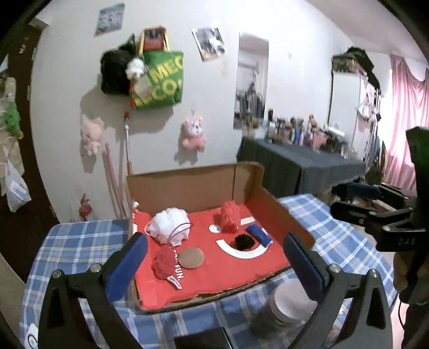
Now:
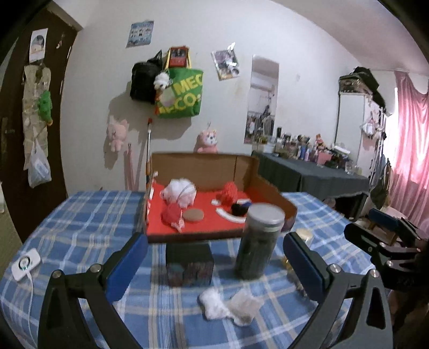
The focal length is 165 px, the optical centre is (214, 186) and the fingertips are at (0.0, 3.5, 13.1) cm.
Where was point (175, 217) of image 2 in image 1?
[170, 270]
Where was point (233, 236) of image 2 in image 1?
[244, 289]
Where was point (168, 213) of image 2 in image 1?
[161, 268]
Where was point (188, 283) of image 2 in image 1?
out of view
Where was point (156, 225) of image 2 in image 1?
[150, 287]
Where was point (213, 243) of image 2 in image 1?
[223, 301]
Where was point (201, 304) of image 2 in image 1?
out of view
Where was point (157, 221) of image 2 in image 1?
[149, 278]
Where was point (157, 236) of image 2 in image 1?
[155, 309]
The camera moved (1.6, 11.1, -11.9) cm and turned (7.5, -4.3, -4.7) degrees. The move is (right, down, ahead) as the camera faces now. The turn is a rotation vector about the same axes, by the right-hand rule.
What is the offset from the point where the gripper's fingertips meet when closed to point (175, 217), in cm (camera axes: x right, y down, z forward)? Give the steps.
In image 1: (170, 270)
Lens distortion: too large to triangulate
Estimated depth ≈ 37.8 cm
Right of the camera ≈ -9.3 cm
Down from the camera ≈ 7.3 cm
Offset = (right, down, depth) - fingertips = (-9.3, 7.3, 37.8) - (0.0, 3.5, 13.1) = (-9.3, 3.8, 24.7) cm
Between the fingers? no
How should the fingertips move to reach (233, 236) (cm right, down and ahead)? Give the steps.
In image 1: (244, 289)
Lens distortion: too large to triangulate
Estimated depth ≈ 33.6 cm
Right of the camera ≈ 4.0 cm
Down from the camera ≈ 10.5 cm
Offset = (right, down, depth) - fingertips = (4.0, 10.5, 33.6) - (0.0, 3.5, 13.1) = (4.0, 7.0, 20.5) cm
Between the fingers? no
